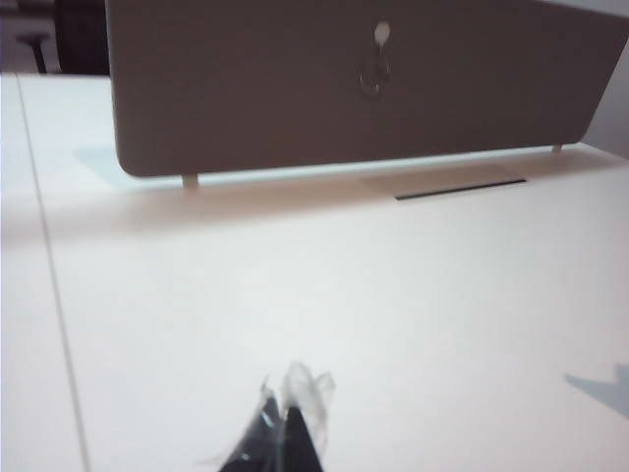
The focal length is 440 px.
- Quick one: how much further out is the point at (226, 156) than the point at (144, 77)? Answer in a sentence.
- The point at (226, 156) is farther by 12.0 centimeters.
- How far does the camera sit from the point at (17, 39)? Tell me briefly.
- Estimated at 230.9 centimeters.
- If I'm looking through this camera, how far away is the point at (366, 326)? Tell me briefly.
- Roughly 46.7 centimeters from the viewpoint.
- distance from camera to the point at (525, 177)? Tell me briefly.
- Close to 98.0 centimeters.
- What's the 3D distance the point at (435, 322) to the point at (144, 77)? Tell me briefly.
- About 47.4 centimeters.
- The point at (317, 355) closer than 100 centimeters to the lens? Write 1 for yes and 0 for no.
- 1
